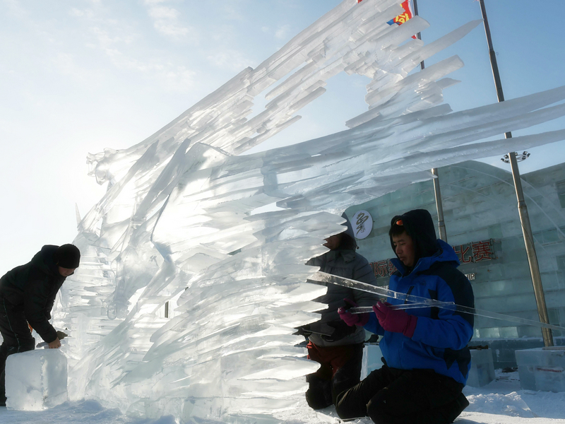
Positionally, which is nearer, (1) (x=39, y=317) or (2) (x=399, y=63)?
(2) (x=399, y=63)

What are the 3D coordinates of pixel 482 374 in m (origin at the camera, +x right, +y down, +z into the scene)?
(2.65, 2.15, 5.27)

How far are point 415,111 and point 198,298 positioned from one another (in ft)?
4.66

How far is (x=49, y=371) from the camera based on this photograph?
8.18 feet

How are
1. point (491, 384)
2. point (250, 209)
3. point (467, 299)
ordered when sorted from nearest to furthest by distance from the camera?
point (467, 299) < point (250, 209) < point (491, 384)

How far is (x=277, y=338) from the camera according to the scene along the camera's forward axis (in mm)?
1930

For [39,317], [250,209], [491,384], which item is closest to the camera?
[250,209]

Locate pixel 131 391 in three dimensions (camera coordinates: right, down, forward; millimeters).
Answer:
(-831, 991, 2188)

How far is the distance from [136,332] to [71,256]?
2.92 ft

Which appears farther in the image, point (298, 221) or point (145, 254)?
point (145, 254)

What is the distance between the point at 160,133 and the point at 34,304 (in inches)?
59.8

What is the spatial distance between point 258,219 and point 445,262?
950 millimetres

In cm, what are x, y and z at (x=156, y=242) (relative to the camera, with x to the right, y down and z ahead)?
(-67, 16, 211)

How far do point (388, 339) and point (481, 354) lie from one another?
4001 mm

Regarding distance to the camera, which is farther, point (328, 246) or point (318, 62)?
point (328, 246)

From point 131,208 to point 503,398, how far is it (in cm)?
310

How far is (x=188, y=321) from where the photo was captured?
80.2 inches

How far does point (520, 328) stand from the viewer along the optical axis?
760 centimetres

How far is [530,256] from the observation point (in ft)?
17.2

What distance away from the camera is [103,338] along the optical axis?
103 inches

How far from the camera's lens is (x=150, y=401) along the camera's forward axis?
6.72 feet

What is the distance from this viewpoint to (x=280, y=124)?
2662mm

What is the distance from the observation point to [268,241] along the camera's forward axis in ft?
6.68
